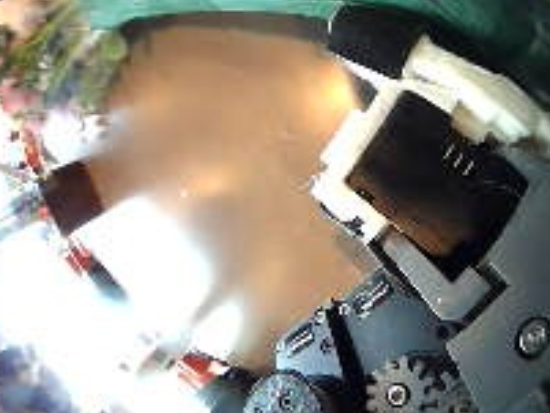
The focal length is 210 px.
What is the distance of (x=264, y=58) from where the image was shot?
3.73 inches

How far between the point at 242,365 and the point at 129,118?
1.443 ft

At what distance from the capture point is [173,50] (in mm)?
110

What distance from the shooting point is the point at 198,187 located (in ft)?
0.52

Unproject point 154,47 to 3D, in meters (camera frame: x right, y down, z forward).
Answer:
(-0.090, -0.120, 0.114)

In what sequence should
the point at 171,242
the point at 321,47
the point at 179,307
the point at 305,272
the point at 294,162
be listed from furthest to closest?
the point at 179,307 > the point at 171,242 > the point at 305,272 > the point at 294,162 > the point at 321,47

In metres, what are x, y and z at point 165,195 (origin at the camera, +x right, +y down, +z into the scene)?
(-0.105, -0.010, 0.183)

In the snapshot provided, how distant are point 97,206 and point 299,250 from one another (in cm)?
34.8

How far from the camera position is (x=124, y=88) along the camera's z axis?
0.473 feet

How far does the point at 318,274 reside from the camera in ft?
0.49

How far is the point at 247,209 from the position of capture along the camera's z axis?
0.483ft

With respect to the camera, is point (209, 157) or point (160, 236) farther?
point (160, 236)

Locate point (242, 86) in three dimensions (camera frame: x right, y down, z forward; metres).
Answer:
(-0.018, -0.069, 0.107)

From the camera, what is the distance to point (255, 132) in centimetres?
11.7

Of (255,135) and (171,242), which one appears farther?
(171,242)

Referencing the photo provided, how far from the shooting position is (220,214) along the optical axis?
0.16m

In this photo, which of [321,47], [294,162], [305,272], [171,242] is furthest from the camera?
[171,242]

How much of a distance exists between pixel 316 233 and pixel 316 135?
0.06m

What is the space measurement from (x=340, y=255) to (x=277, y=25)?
140 millimetres

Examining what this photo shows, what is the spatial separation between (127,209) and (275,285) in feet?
0.71

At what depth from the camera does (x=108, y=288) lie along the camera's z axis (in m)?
0.94

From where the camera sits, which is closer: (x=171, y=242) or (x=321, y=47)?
(x=321, y=47)

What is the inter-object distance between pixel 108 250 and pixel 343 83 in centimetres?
53.9
